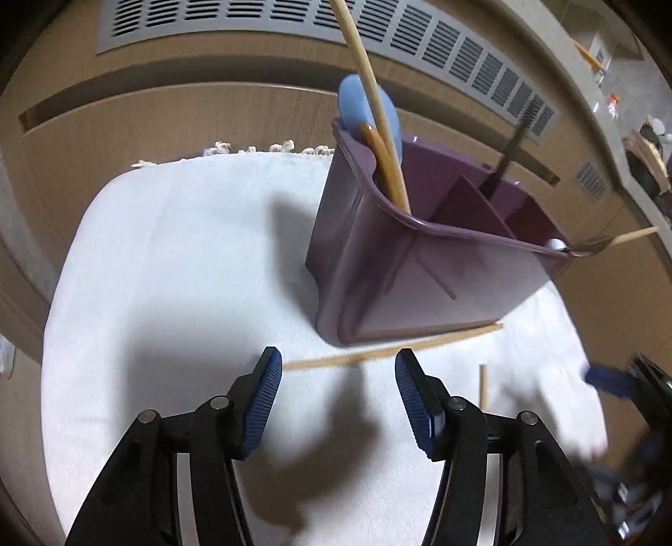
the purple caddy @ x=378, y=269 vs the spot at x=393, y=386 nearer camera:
The purple caddy @ x=378, y=269.
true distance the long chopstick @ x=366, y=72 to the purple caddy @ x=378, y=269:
8 cm.
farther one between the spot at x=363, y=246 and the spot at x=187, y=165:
The spot at x=187, y=165.
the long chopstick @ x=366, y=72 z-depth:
8 cm.
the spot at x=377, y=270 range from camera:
9 cm.
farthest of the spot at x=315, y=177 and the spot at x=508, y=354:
The spot at x=315, y=177.
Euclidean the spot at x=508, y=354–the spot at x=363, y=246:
19 cm.
